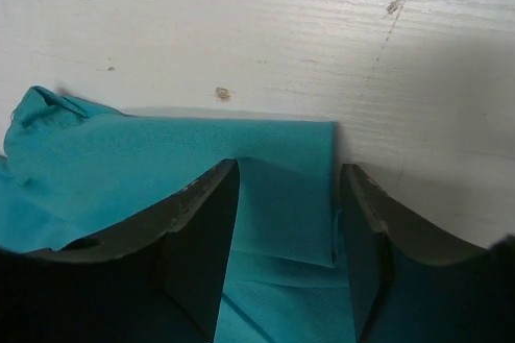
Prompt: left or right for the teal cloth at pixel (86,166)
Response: Left

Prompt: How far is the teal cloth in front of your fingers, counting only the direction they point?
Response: 18 millimetres

